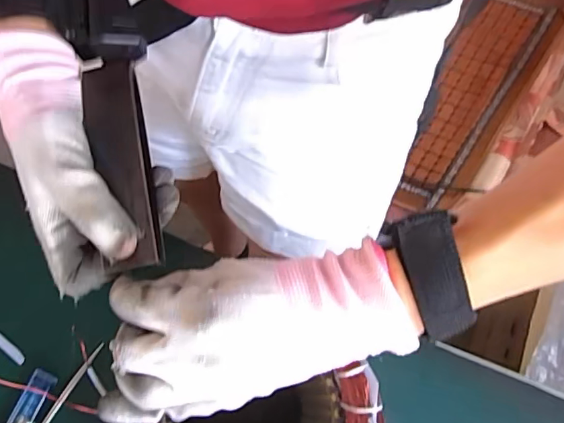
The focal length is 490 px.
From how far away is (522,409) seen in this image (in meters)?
0.447

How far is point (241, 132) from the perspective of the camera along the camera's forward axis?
17.08 inches

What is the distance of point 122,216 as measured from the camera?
0.820 feet

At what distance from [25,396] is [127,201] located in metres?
0.247

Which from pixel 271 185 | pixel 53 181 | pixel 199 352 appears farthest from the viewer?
pixel 271 185

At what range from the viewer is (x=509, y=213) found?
0.226 metres

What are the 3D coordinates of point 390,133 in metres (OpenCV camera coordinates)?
(0.097, -0.072, 0.494)

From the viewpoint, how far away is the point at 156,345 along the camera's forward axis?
0.730 ft

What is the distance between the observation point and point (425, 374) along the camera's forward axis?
0.460 m

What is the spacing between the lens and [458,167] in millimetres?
748

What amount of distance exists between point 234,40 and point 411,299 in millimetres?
217

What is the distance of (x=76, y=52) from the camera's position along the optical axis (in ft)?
0.965

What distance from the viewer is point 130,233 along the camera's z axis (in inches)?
9.84

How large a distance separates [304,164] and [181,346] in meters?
0.323

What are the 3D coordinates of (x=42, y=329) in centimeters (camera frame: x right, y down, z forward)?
(-22.2, 10.9, 41.4)

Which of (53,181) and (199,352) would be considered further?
(53,181)

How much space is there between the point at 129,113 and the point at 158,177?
0.040 metres

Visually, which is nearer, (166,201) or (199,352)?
(199,352)

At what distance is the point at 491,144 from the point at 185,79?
20.12 inches

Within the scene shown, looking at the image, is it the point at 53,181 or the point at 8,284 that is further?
the point at 8,284

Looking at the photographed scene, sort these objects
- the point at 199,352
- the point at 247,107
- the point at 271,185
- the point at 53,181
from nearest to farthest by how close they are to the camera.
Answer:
1. the point at 199,352
2. the point at 53,181
3. the point at 247,107
4. the point at 271,185

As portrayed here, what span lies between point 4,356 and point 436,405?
0.387 meters

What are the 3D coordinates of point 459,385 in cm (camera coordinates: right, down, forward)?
(15.1, 15.5, 45.4)
